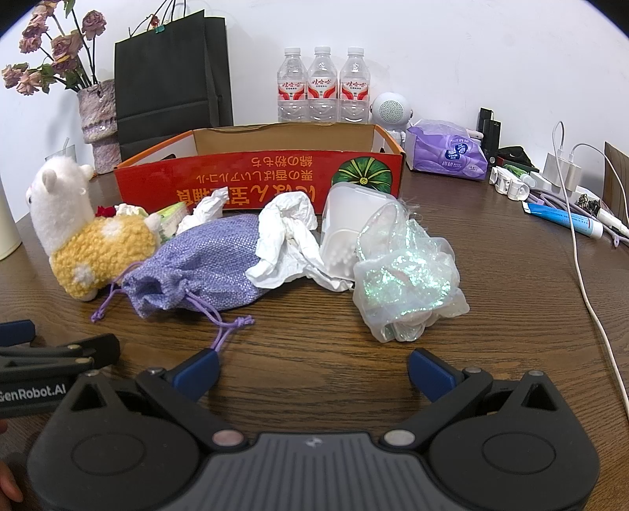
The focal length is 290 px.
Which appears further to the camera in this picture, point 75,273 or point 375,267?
point 75,273

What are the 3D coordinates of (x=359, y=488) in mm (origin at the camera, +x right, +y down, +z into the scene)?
(8, 36, 42)

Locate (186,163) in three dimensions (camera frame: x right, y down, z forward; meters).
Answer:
(-0.128, -0.120, 0.257)

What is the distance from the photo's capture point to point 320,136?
43.5 cm

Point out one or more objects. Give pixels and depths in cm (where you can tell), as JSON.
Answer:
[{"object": "black paper bag", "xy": [168, 82], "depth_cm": 42.0}, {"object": "clear plastic jar", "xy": [349, 220]}, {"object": "iridescent organza bag", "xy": [405, 282], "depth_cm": 13.1}, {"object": "purple drawstring pouch", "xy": [204, 267], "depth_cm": 17.1}, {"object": "red cardboard box", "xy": [259, 177], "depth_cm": 26.7}, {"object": "tissue pack", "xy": [448, 153], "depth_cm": 39.7}]

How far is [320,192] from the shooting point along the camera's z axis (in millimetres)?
274

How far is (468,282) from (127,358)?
9.86 inches

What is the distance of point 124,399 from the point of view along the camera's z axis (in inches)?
2.82

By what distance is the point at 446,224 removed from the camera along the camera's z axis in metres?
0.286

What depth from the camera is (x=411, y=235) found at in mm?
148

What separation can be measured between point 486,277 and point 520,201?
0.914 ft

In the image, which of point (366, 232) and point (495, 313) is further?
point (495, 313)

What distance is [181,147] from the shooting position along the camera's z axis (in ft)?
1.323

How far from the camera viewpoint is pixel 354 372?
0.149 metres

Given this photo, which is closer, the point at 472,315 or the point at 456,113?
the point at 472,315

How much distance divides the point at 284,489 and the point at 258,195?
27.4 cm

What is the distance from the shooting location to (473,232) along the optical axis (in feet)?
0.905

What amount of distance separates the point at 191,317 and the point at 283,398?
3.41 inches
